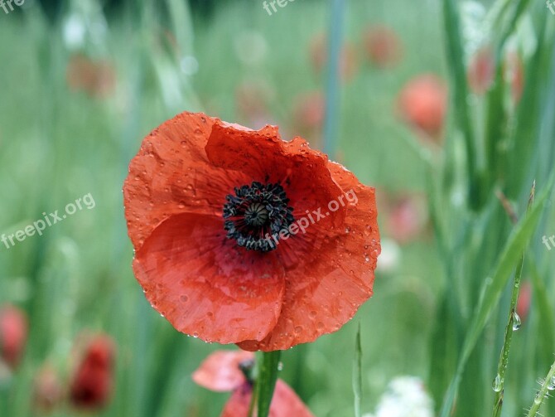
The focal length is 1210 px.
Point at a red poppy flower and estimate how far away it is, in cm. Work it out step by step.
Position in the image: (248, 235)
Edges: (129, 170), (368, 297)
Size in pixels = √((368 - 129)² + (297 - 170)²) = 271 px
Actual size ≈ 7.1 cm
Distance from the camera = focal length · actual size / size in pixels = 1210 · 7.1 / 271 = 31.7 cm
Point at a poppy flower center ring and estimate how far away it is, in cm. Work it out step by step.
Position in the image: (257, 215)
Edges: (235, 240), (282, 187)
Size in pixels = √((282 - 235)² + (240 - 187)²) = 71 px
Actual size ≈ 2.0 cm
Distance from the camera = focal length · actual size / size in pixels = 1210 · 2.0 / 71 = 34.1 cm
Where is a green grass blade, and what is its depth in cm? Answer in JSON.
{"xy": [359, 414], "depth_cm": 30.4}
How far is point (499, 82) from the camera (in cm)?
39.4
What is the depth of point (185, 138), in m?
0.32
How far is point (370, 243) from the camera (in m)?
0.31
